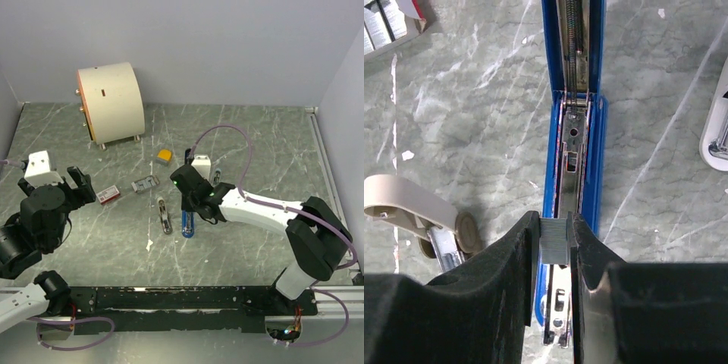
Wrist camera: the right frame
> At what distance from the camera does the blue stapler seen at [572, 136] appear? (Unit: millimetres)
172 mm
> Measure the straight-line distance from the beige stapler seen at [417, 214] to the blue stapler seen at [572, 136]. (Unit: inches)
3.4 in
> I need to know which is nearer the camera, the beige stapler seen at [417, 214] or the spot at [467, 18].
the beige stapler seen at [417, 214]
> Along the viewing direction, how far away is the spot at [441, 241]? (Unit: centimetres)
20.4 cm
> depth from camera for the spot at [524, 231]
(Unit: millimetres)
121 mm
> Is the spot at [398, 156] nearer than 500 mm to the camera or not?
yes
